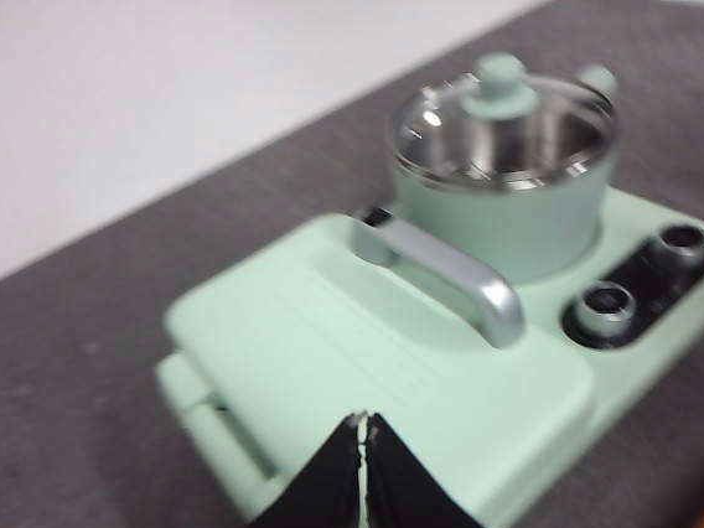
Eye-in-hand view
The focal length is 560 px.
The lateral shift required before the jaws line up with the round lid at x=511, y=129 is 10.3 cm right.
To point right at the round lid at x=511, y=129, the image-frame shift for the gripper is up.
The axial distance from the jaws to the round lid at x=511, y=129 is 30.5 cm.
